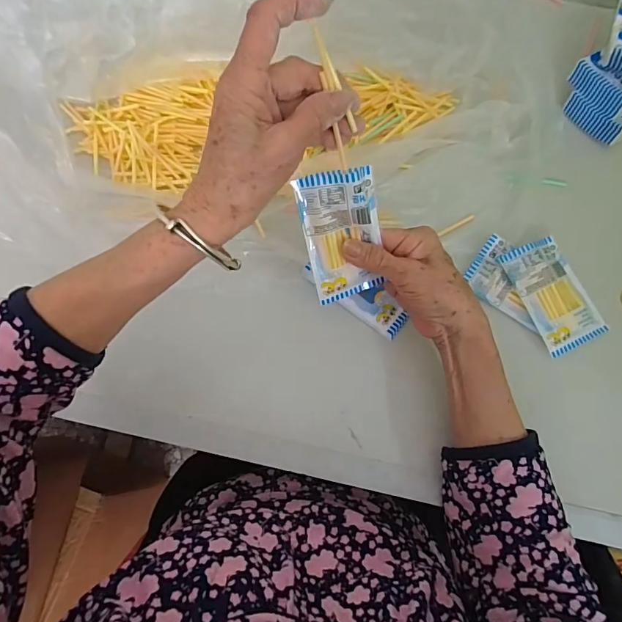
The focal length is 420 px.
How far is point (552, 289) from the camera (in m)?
0.392
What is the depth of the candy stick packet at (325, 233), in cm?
33.4
